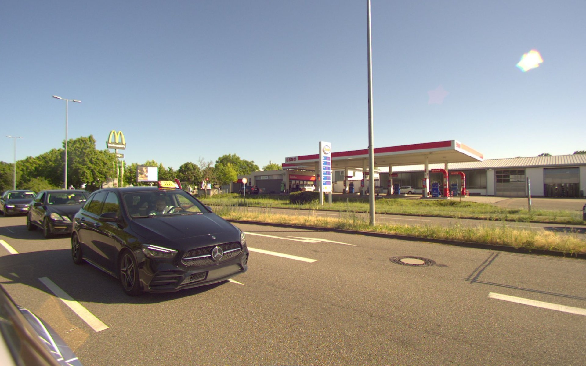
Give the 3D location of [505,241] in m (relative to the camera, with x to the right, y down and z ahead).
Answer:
(5.11, 1.35, 7.16)

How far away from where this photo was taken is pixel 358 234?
366 inches

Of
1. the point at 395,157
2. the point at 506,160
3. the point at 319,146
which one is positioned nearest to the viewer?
the point at 319,146

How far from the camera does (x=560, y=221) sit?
51.7 feet

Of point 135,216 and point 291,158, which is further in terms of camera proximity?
point 291,158

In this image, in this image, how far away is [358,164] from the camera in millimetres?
48213

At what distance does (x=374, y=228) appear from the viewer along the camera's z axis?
30.7 ft

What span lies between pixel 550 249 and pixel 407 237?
2972mm

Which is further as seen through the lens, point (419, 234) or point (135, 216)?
point (419, 234)

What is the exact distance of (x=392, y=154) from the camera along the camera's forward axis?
34889mm

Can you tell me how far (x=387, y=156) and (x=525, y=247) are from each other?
2978 centimetres

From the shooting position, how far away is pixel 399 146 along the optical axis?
113ft

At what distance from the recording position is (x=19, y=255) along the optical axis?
7.00 meters

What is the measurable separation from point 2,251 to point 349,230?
30.1 feet

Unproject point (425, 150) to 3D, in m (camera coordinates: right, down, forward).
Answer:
(14.65, -3.29, 32.59)

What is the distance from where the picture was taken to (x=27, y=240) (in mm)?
9122

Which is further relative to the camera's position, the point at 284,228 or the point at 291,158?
the point at 291,158

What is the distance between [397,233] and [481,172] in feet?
162

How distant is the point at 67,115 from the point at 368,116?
32.1m

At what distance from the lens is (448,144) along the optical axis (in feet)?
102

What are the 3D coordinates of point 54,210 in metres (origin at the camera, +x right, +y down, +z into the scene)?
(-7.25, 0.85, 9.44)

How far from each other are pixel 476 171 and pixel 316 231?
163 ft

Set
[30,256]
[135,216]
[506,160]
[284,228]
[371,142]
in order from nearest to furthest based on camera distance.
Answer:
[135,216] → [30,256] → [371,142] → [284,228] → [506,160]
